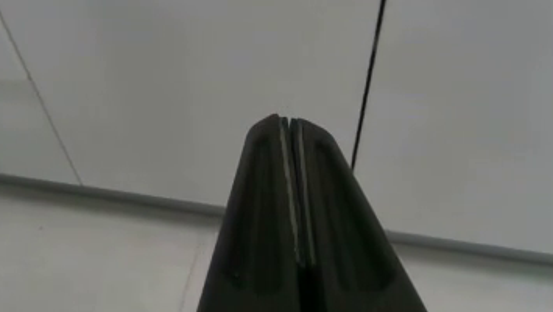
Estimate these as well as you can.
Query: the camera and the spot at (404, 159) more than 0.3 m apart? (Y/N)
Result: Y
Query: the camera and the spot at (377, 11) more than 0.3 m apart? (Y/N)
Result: Y
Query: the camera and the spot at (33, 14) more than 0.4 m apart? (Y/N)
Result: Y
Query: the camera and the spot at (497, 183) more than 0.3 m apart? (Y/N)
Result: Y
